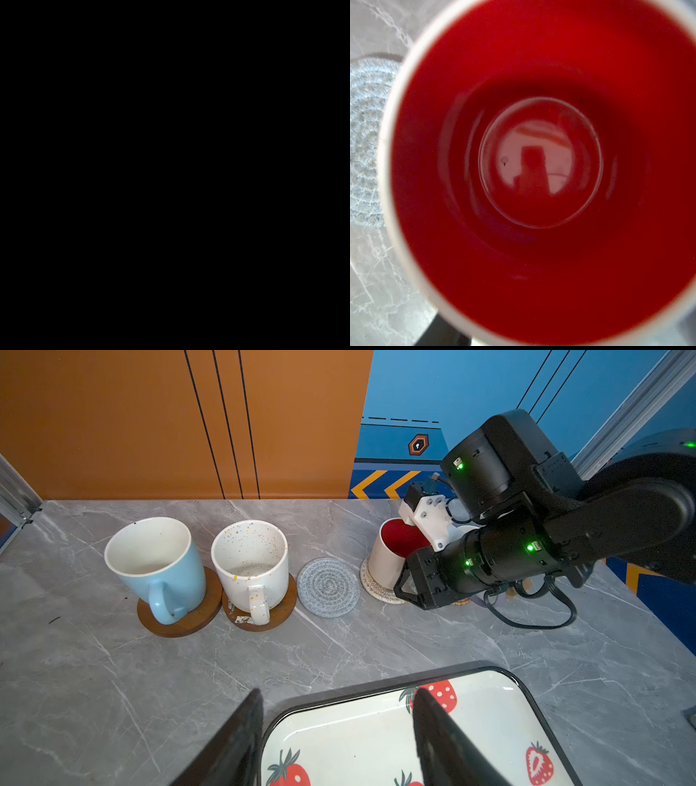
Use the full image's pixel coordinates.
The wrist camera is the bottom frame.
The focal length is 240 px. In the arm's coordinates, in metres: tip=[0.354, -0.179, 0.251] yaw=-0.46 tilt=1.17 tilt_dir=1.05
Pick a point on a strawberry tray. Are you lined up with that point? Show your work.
Strawberry tray: pixel (377, 723)
Where the gripper would land, going straight down: (305, 758)
Error right in the picture ≈ 0.083 m
Error up in the picture ≈ 0.031 m
Picture right, in the arm's axes = (cos(yaw), sin(yaw)) = (cos(-0.46), sin(-0.46)) = (0.896, -0.444)
Picture up, in the arm's axes = (-sin(yaw), cos(yaw)) = (0.444, 0.896)
Move = error right × picture right + error up × picture up = 0.083 × (0.896, -0.444) + 0.031 × (0.444, 0.896) = (0.088, -0.009) m
Goal = tip + move = (0.354, -0.179) + (0.088, -0.009) = (0.442, -0.188) m
Length of the move = √(0.088² + (-0.009)²) = 0.088 m
Lined up (within 0.02 m)? 0.088 ≥ 0.02, so no
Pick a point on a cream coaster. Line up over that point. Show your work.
Cream coaster: pixel (377, 588)
Where the gripper would land, going straight down: (305, 758)
Error right in the picture ≈ 0.101 m
Error up in the picture ≈ 0.214 m
Picture right, in the arm's axes = (cos(yaw), sin(yaw)) = (cos(-0.46), sin(-0.46)) = (0.896, -0.444)
Picture up, in the arm's axes = (-sin(yaw), cos(yaw)) = (0.444, 0.896)
Move = error right × picture right + error up × picture up = 0.101 × (0.896, -0.444) + 0.214 × (0.444, 0.896) = (0.186, 0.147) m
Goal = tip + move = (0.354, -0.179) + (0.186, 0.147) = (0.540, -0.032) m
Length of the move = √(0.186² + 0.147²) = 0.237 m
Lined up already (within 0.02 m)? 0.237 ≥ 0.02, so no
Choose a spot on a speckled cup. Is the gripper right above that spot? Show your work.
Speckled cup: pixel (250, 562)
Where the gripper would land, going straight down: (305, 758)
Error right in the picture ≈ -0.104 m
Error up in the picture ≈ 0.222 m
Picture right, in the arm's axes = (cos(yaw), sin(yaw)) = (cos(-0.46), sin(-0.46)) = (0.896, -0.444)
Picture up, in the arm's axes = (-sin(yaw), cos(yaw)) = (0.444, 0.896)
Move = error right × picture right + error up × picture up = -0.104 × (0.896, -0.444) + 0.222 × (0.444, 0.896) = (0.005, 0.245) m
Goal = tip + move = (0.354, -0.179) + (0.005, 0.245) = (0.359, 0.066) m
Length of the move = √(0.005² + 0.245²) = 0.245 m
Lined up (within 0.02 m)? 0.245 ≥ 0.02, so no
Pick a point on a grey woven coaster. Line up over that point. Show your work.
Grey woven coaster: pixel (327, 588)
Where the gripper would land, going straight down: (305, 758)
Error right in the picture ≈ 0.018 m
Error up in the picture ≈ 0.207 m
Picture right, in the arm's axes = (cos(yaw), sin(yaw)) = (cos(-0.46), sin(-0.46)) = (0.896, -0.444)
Picture up, in the arm's axes = (-sin(yaw), cos(yaw)) = (0.444, 0.896)
Move = error right × picture right + error up × picture up = 0.018 × (0.896, -0.444) + 0.207 × (0.444, 0.896) = (0.108, 0.177) m
Goal = tip + move = (0.354, -0.179) + (0.108, 0.177) = (0.462, -0.002) m
Length of the move = √(0.108² + 0.177²) = 0.207 m
Lined up already (within 0.02 m)? 0.207 ≥ 0.02, so no
